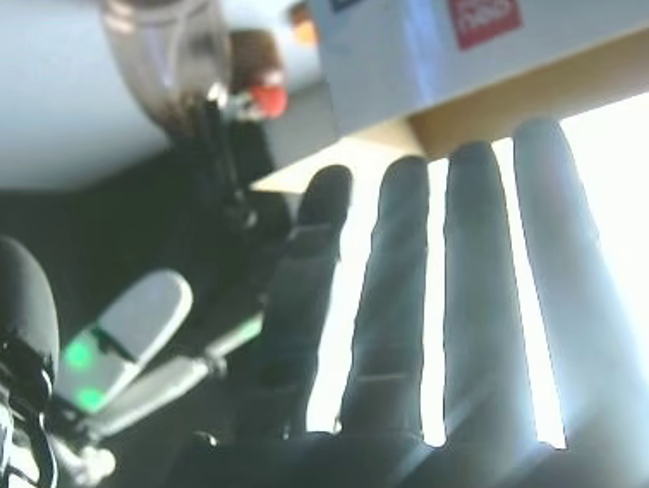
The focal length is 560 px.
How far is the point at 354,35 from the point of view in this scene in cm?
26.5

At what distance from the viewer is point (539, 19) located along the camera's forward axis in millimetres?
224

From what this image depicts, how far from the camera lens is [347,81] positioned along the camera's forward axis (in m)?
0.27

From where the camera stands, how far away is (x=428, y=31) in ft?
0.81

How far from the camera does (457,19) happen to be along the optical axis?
0.24 meters

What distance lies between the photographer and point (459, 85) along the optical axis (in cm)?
24.0

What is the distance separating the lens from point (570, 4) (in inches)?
8.57
